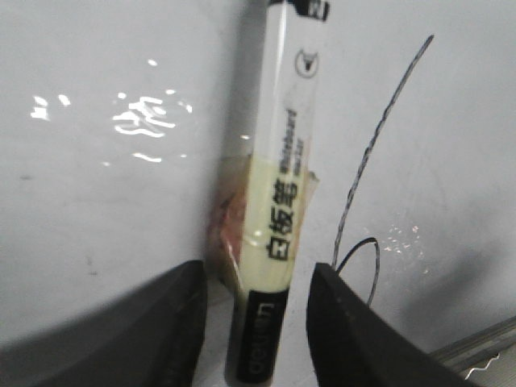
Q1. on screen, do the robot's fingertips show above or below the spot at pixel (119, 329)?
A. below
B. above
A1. B. above

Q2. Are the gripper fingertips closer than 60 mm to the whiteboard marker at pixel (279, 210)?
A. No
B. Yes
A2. B. Yes

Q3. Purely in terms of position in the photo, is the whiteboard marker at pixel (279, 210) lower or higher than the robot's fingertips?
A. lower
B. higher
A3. B. higher

